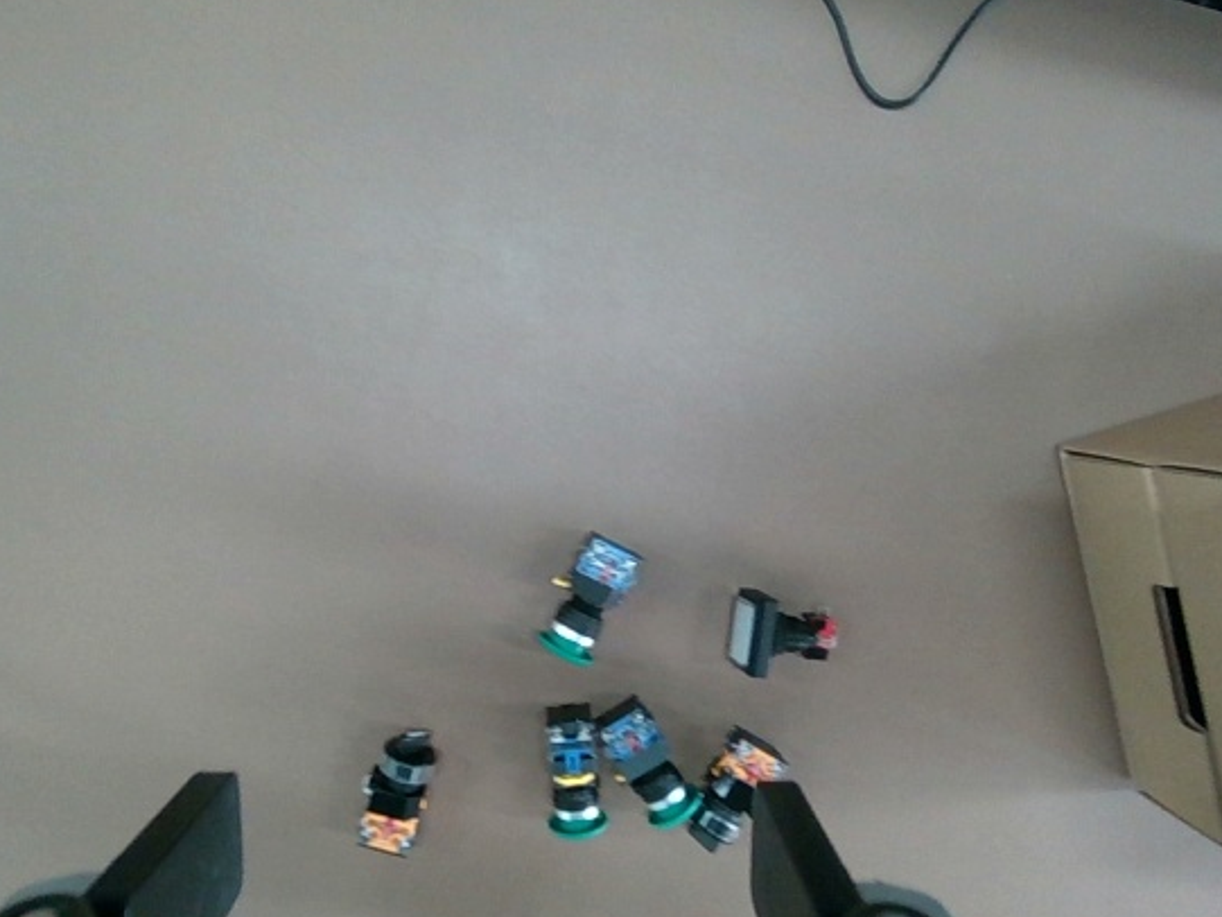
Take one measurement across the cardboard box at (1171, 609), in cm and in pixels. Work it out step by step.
Physical size ≈ 24.7 cm
Endpoints: (1171, 412), (1171, 809)
Size in the image = 809 − 412 = 397 px
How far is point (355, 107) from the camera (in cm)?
53.0
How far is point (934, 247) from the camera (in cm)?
54.7
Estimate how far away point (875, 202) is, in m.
0.543
